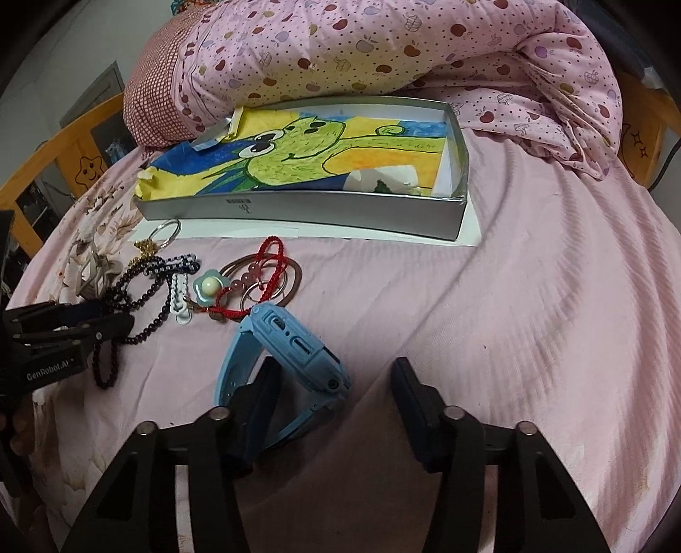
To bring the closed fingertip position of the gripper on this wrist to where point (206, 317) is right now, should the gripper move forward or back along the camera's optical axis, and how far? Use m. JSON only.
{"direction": "forward", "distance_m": 0.025}

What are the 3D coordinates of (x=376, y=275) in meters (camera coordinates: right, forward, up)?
(0.024, 0.154, 0.013)

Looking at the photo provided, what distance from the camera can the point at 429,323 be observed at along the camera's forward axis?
0.130m

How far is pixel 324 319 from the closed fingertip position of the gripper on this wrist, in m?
0.028

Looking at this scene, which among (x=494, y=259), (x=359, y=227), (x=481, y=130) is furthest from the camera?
(x=481, y=130)

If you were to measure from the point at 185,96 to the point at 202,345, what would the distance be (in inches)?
16.60

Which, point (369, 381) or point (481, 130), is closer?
point (369, 381)

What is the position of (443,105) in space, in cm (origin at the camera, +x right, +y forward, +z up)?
(14.2, 25.5, 25.1)

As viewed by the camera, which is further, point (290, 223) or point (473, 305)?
point (290, 223)

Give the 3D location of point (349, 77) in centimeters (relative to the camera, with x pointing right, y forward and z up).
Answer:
(1.7, 25.1, 28.3)

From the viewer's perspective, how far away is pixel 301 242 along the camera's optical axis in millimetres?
179

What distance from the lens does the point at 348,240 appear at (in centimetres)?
17.5

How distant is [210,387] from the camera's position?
0.126 m

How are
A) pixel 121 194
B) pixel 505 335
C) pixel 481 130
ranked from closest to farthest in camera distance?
pixel 505 335 < pixel 481 130 < pixel 121 194

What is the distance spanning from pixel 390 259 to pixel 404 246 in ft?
0.051

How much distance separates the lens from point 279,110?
1.077 ft

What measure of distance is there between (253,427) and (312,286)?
0.095 meters

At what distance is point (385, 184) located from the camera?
0.465ft

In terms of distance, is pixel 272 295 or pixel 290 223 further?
pixel 290 223

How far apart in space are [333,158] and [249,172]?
0.094 metres

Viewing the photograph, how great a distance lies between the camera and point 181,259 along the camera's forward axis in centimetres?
18.7

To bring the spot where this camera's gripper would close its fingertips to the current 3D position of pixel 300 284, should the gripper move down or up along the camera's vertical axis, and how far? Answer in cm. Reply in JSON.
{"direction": "up", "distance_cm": 4.3}

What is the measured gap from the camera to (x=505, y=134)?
0.754ft

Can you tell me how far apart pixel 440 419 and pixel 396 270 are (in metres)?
0.097

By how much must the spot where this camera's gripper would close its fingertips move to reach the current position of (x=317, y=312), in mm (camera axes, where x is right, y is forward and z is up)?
(-11, 15, 27)

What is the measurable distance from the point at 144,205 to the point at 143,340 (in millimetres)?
177

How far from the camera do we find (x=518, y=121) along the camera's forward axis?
211mm
